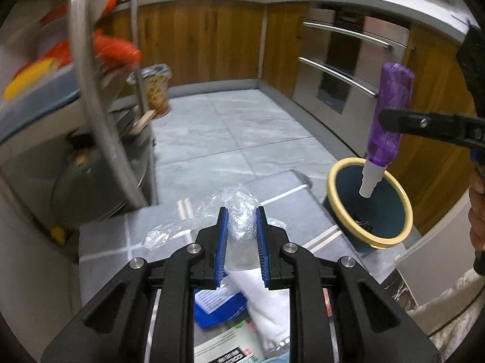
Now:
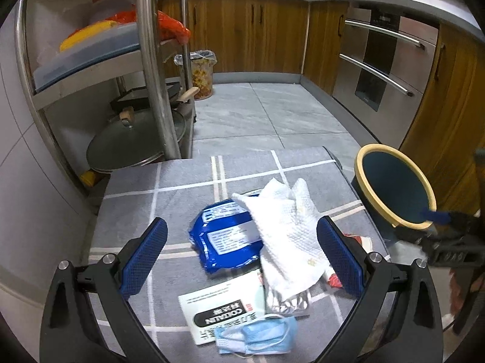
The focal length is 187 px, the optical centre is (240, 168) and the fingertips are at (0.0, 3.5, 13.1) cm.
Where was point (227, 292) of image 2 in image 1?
[225, 342]
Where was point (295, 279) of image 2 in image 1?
[283, 322]
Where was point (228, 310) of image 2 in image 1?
[230, 357]
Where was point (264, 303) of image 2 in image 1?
[260, 346]
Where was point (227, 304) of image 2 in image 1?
[228, 353]
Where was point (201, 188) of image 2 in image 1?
[174, 241]
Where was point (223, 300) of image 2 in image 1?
[223, 350]
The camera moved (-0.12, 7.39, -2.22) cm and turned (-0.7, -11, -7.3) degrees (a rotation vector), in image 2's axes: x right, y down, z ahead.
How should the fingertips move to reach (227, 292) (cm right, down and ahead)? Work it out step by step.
Same point in image 1: (225, 342)
Lens distortion: too large to triangulate
Depth ~ 19.1 cm
Right of the camera ~ -1.7 cm
Down from the camera ~ 15.2 cm
From the fingertips = (right, down, depth) - fingertips = (-1.7, 15.2, 19.1) - (0.0, 3.5, 13.1) = (-1.7, 11.7, 6.0) cm
Between the fingers? no
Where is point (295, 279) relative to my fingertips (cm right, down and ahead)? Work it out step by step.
Same point in image 1: (283, 322)
Lens distortion: too large to triangulate
Depth ~ 19.0 cm
Right of the camera ~ 6.7 cm
Down from the camera ~ 13.5 cm
From the fingertips = (right, down, depth) - fingertips = (6.7, 13.5, 19.0) - (0.0, 3.5, 13.1) = (6.7, 10.0, 5.9) cm
Between the fingers? no
